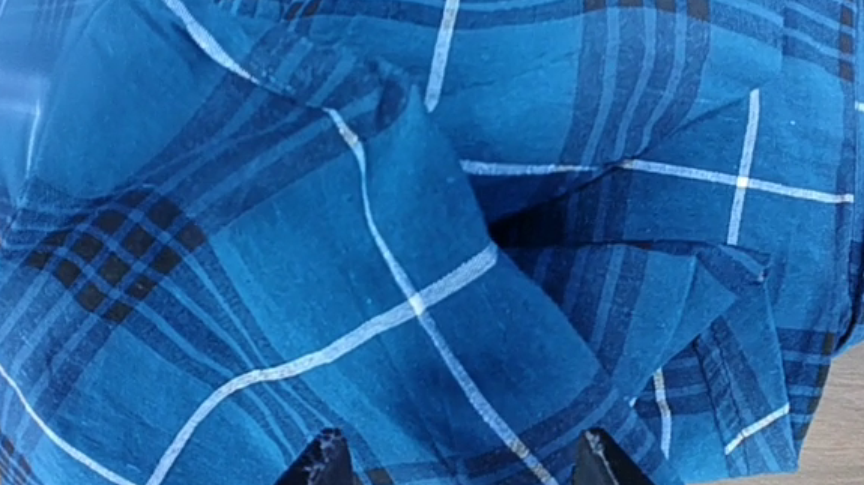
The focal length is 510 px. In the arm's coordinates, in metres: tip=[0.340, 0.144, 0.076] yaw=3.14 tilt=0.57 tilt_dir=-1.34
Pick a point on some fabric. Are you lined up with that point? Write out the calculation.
Fabric: pixel (462, 147)
Spot straight below the gripper: (471, 434)
Error right in the image ~ 0.000 m
Error up in the image ~ 0.065 m
Image right, in the arm's axes = (cos(yaw), sin(yaw)) = (cos(3.14), sin(3.14)) = (-1.000, 0.002)
Image up, in the arm's axes = (-sin(yaw), cos(yaw)) = (-0.002, -1.000)
Move = error right * image right + error up * image up = 0.000 * (-1.000, 0.002) + 0.065 * (-0.002, -1.000) = (0.000, -0.065) m
New position = tip + move = (0.340, 0.144) + (0.000, -0.065) = (0.340, 0.079) m
Length of the move = sqrt(0.000**2 + (-0.065)**2) = 0.065 m
Lined up (within 0.02 m)? 0.065 >= 0.02, so no
